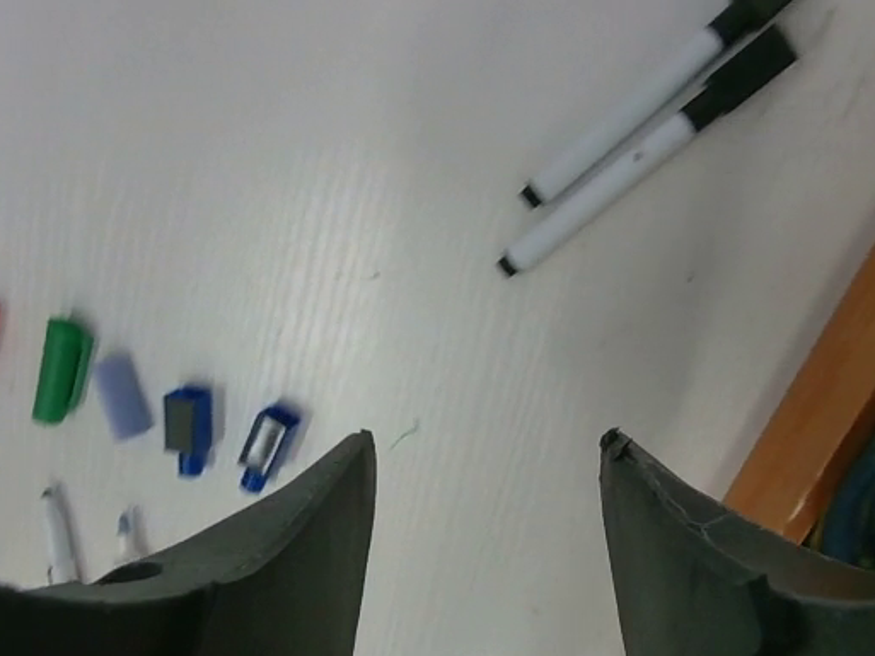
Q1. how far do I still have to push forward to be even with the blue cap near 115,374
Round it.
A1. 7 cm

Q2. What's the straight-line gap from fingertip to the white pen near 766,57? Round it.
A2. 13 cm

Q3. quick check: the blue cap near 115,374 left or right of the tool tip
A3. left

